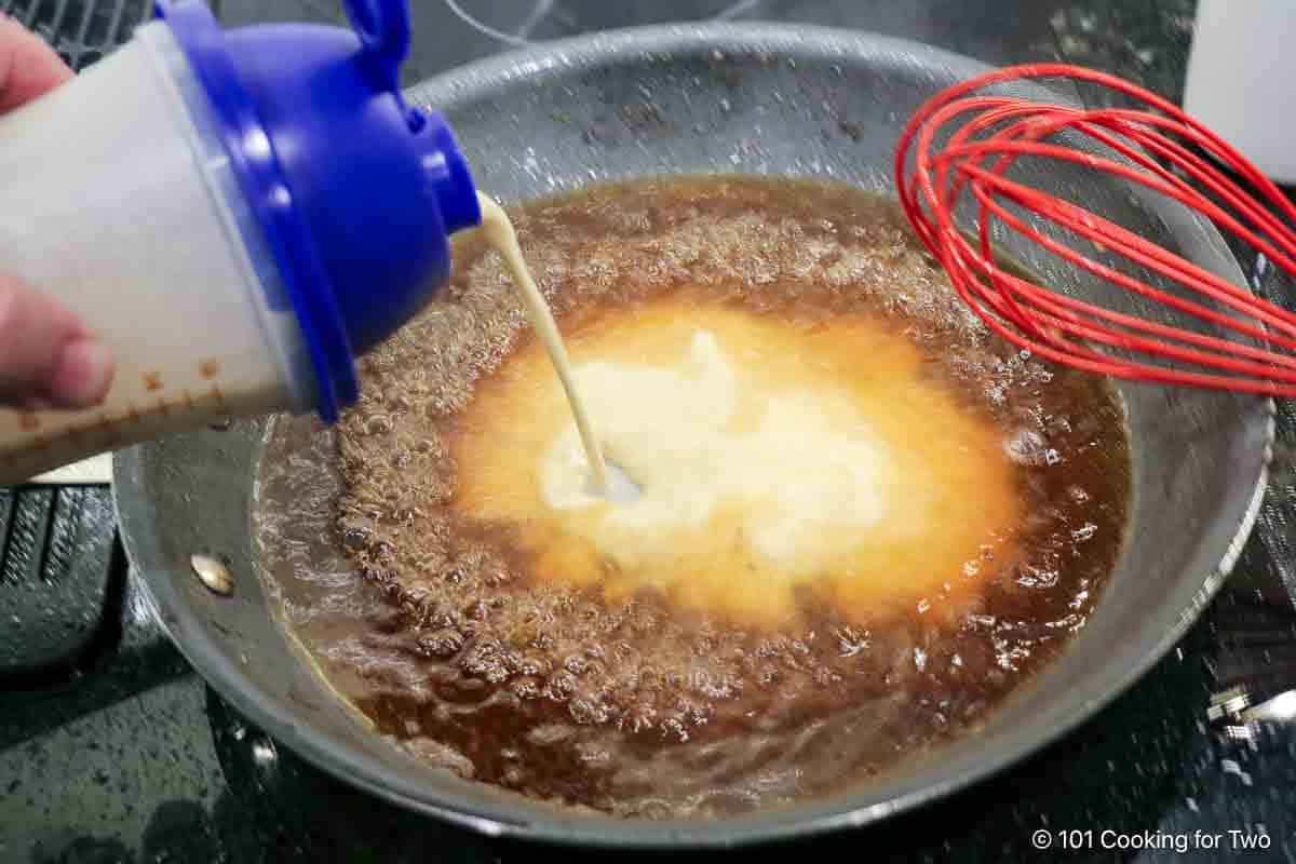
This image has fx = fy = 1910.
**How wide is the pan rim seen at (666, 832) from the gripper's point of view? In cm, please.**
About 24.8 centimeters, judging by the image.

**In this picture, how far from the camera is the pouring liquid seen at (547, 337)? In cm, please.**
51.1 centimeters.

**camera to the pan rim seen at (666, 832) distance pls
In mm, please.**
Roughly 426 millimeters from the viewpoint.

